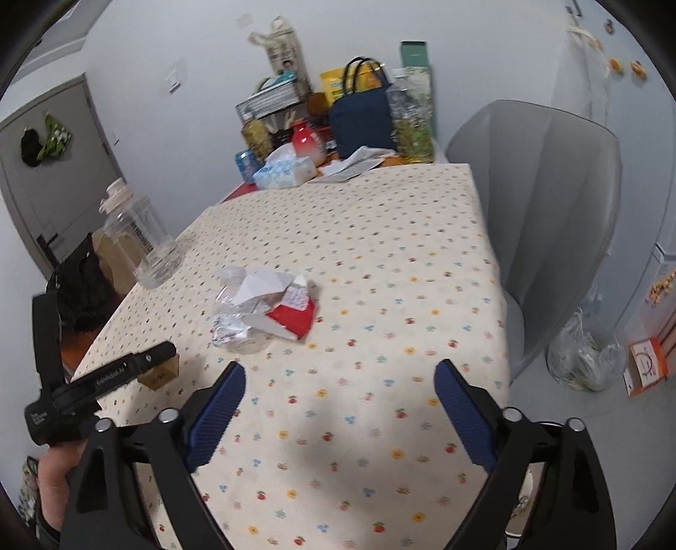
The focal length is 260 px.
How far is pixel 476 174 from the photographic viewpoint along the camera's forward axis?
527mm

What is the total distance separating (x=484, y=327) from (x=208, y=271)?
40.8 centimetres

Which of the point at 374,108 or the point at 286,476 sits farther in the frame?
the point at 374,108

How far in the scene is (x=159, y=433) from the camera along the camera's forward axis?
57mm

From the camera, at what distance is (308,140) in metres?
0.618

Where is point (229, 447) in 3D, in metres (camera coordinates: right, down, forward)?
(-0.093, 0.134, 0.179)

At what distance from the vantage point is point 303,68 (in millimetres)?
698

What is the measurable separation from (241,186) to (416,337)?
0.799 meters

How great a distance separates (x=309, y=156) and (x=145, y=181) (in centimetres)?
137.4

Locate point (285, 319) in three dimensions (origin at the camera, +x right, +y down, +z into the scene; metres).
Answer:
(-0.053, 0.030, 0.259)

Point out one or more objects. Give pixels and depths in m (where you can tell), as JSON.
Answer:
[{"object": "grey chair", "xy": [549, 191], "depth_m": 0.365}, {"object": "plastic bag", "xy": [585, 360]}, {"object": "box", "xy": [163, 375], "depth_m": 0.208}]

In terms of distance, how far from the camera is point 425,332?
0.217 meters

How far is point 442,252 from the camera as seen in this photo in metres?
0.287

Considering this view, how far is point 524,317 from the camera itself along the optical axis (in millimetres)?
491

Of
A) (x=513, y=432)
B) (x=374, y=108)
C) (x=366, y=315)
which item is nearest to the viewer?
(x=513, y=432)

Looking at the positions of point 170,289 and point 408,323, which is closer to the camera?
point 408,323

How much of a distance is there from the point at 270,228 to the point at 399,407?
1.242ft

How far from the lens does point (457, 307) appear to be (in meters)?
0.227
